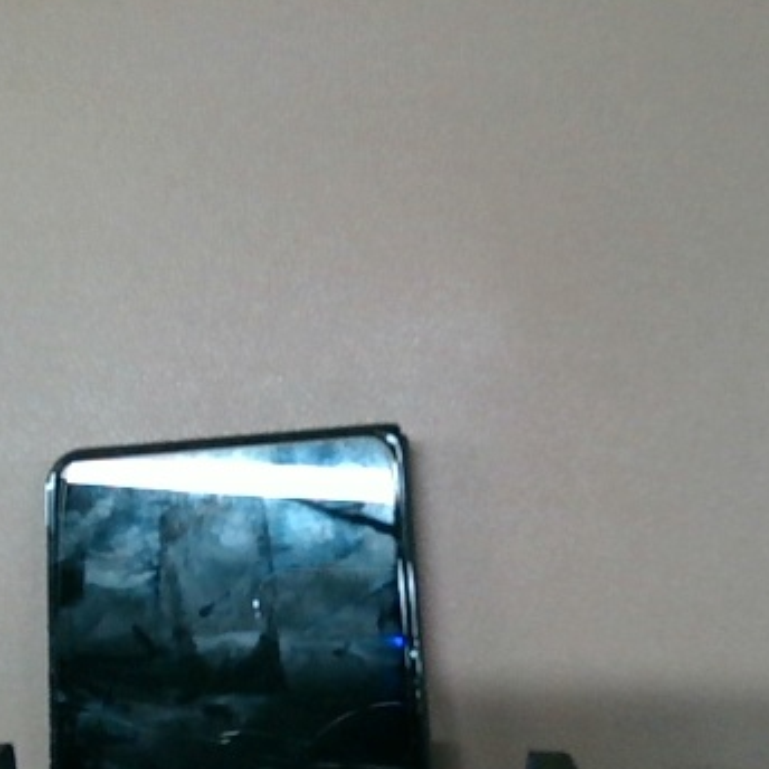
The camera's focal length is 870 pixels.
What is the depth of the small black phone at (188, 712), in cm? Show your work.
Physical span ≈ 7.3 cm
Opposite edges: (53, 715), (426, 707)
Span in the image = sqrt((426 - 53)^2 + (715 - 707)^2) = 373 px
Depth = focal length * physical span / span in the image = 870 * 7.3 / 373 = 17.0 cm
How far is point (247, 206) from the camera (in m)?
0.188
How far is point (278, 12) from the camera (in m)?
0.194
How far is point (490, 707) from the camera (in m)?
0.168
